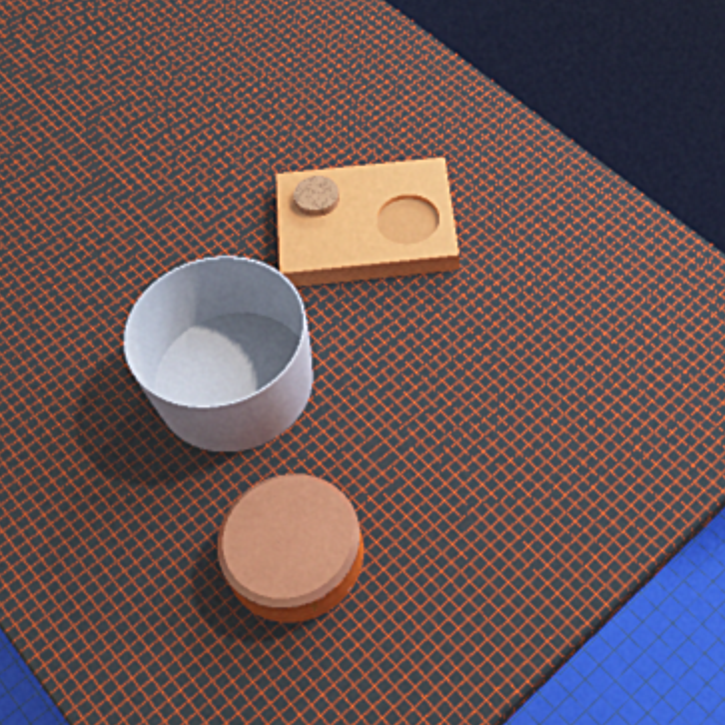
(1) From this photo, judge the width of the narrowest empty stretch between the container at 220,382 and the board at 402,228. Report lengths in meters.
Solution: 0.029 m
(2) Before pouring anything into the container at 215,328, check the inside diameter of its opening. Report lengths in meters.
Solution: 0.112 m
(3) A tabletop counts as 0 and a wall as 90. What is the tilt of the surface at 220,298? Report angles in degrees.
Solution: 86 degrees
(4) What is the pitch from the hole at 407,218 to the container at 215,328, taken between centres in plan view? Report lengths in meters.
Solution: 0.172 m
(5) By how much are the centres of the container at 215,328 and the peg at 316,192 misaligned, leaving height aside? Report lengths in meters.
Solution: 0.155 m
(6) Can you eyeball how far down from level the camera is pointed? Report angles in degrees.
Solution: 58 degrees
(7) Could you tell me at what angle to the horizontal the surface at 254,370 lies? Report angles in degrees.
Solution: 0 degrees
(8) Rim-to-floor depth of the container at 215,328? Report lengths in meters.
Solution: 0.060 m
